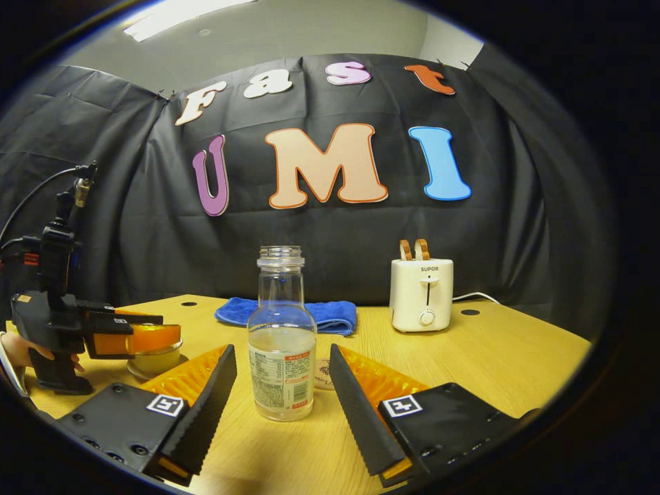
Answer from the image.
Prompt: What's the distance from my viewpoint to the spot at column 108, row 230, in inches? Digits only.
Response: 25.6

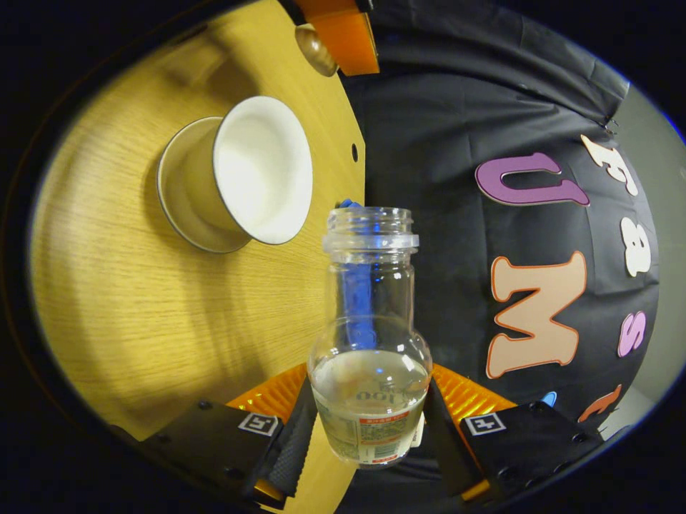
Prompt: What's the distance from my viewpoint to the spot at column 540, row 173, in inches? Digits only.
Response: 18.8

